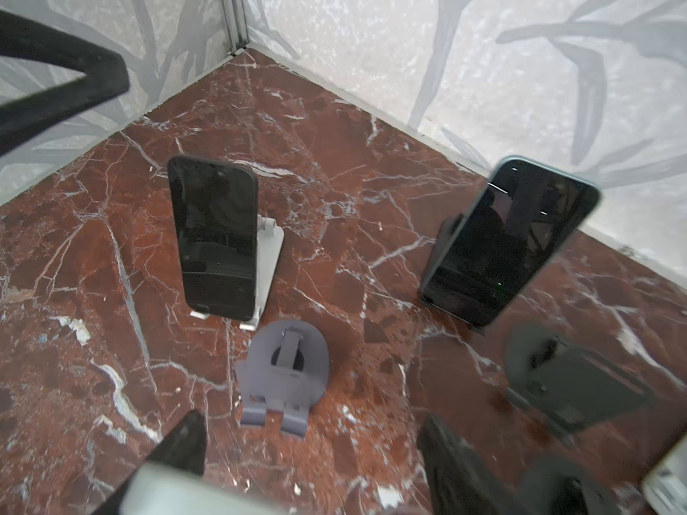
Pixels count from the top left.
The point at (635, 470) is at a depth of 28.7 centimeters.
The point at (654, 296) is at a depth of 37.0 centimeters.
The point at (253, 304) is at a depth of 27.3 centimeters.
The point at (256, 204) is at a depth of 22.3 centimeters.
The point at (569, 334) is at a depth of 33.9 centimeters.
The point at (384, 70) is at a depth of 45.7 centimeters.
